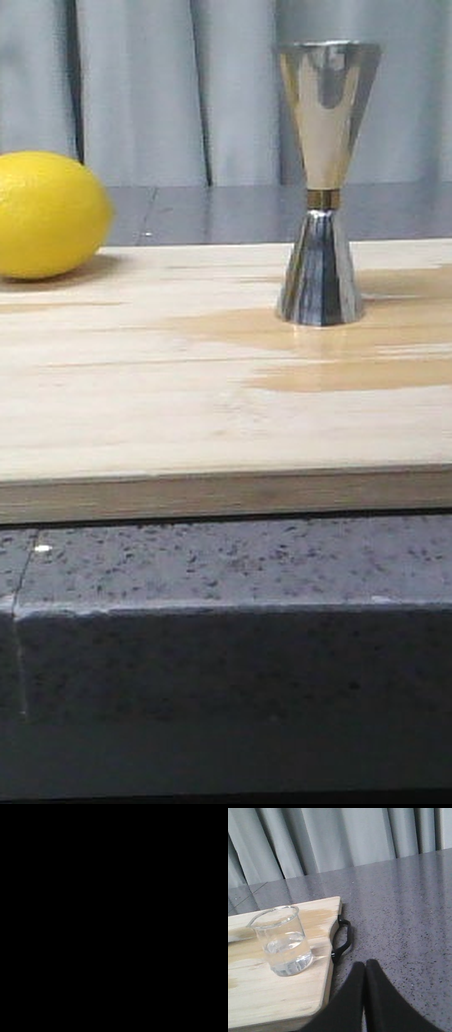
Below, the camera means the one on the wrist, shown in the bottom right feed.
- How much lateral travel brings the tool tip in line with the black handle seen at (343, 939)? Use a full sentence.
- The TCP must translate sideways to align with the black handle seen at (343, 939), by 3.2 cm left.
- would 10 cm of forward travel leave the gripper short of the black handle seen at (343, 939)
- yes
